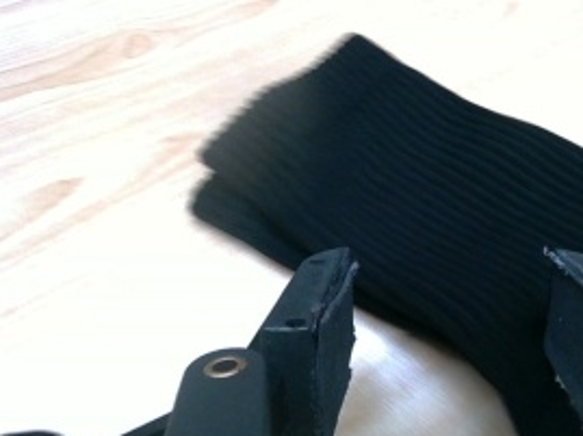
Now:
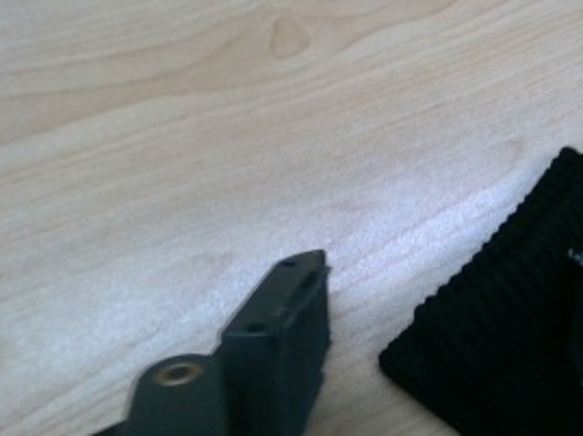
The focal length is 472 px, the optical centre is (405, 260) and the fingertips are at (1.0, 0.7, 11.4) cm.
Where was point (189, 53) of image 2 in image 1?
[62, 63]
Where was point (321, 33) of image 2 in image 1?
[164, 39]
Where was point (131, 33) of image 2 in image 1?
[19, 57]
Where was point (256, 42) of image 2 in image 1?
[114, 50]
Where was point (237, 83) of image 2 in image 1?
[96, 76]
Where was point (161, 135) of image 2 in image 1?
[35, 113]
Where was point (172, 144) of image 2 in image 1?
[43, 117]
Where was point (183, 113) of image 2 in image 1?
[53, 98]
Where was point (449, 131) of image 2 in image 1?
[257, 84]
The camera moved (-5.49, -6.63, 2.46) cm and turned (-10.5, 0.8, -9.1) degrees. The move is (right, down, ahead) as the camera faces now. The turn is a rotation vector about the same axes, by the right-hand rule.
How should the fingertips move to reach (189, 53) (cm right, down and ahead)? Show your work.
Match in image 1: (62, 63)
Lens distortion: small
Without the rotation = (62, 63) rotated by (10.5, -0.8, 9.1) degrees = (59, -113)
Parallax in y = -113 - 53 = -166 px
Pixels from centre = -113 - 260 = -373 px
Depth = (focal length × move down - pixels from centre × move ahead) / parallax = (472 × (-6.63) - (-373) × 2.46) / (-166) = (-3129.36 - (-917.58)) / (-166) = -2211.78 / (-166) = 13.3 cm
Right of the camera = (x - centre x) × depth / focal length = (189 - 405) × 13.3 / 472 = -6.1 cm
Down from the camera = (y - centre y) × depth / focal length = (53 - 260) × 13.3 / 472 = -5.8 cm
Offset = (right, down, depth) - fingertips = (-6.1, -5.8, 13.3) - (1.0, 0.7, 11.4) = (-7.1, -6.5, 1.9) cm
Is that point where the fingertips would close? no
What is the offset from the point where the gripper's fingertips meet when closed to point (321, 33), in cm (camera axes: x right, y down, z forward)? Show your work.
Match in image 1: (164, 39)
Lens distortion: small
Without the rotation = (164, 39) rotated by (10.5, -0.8, 9.1) degrees = (176, -123)
Parallax in y = -123 - 33 = -156 px
Pixels from centre = -123 - 260 = -383 px
Depth = (focal length × move down - pixels from centre × move ahead) / parallax = (472 × (-6.63) - (-383) × 2.46) / (-156) = (-3129.36 - (-942.18)) / (-156) = -2187.18 / (-156) = 14.0 cm
Right of the camera = (x - centre x) × depth / focal length = (321 - 405) × 14.0 / 472 = -2.5 cm
Down from the camera = (y - centre y) × depth / focal length = (33 - 260) × 14.0 / 472 = -6.7 cm
Offset = (right, down, depth) - fingertips = (-2.5, -6.7, 14.0) - (1.0, 0.7, 11.4) = (-3.5, -7.4, 2.6) cm
Is that point where the fingertips would close? no
